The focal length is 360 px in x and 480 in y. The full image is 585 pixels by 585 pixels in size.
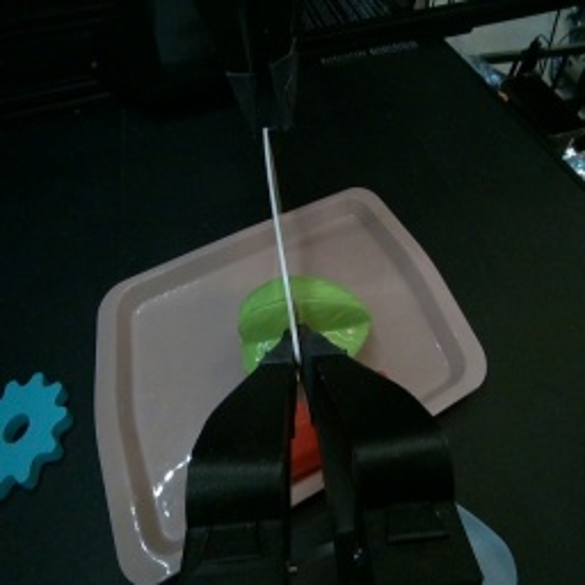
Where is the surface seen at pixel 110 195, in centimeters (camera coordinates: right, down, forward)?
(-15.3, -6.3, 29.8)

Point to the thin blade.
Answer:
(275, 209)

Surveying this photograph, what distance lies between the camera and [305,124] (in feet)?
1.145

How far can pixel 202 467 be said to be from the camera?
0.071m

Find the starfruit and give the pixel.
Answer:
(318, 309)

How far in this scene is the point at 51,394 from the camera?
0.670ft

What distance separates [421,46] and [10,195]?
44.2 cm

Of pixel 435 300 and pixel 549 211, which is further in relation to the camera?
pixel 549 211

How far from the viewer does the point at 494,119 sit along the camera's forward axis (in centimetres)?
35.2

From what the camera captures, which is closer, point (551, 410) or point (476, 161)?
point (551, 410)

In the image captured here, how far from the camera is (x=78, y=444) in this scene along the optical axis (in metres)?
0.199

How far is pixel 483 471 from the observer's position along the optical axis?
0.192m

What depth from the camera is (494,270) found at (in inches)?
10.21

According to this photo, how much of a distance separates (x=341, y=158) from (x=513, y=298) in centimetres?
16.2

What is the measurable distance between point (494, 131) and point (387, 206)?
0.144m

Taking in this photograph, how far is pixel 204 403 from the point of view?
0.209 metres

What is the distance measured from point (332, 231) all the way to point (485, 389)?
0.132 m

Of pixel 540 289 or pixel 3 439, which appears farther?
pixel 540 289

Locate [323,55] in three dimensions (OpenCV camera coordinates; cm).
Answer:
(3.5, -20.9, 41.5)

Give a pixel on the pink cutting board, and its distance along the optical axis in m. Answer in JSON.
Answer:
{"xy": [421, 286], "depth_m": 0.243}
